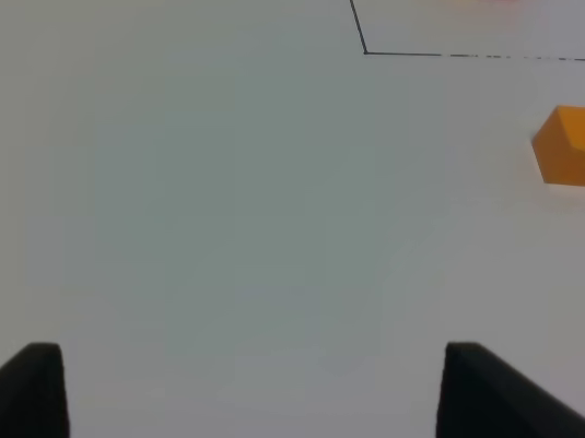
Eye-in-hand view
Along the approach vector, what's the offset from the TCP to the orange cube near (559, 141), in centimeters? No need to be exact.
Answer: 34
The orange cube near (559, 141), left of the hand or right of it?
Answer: right
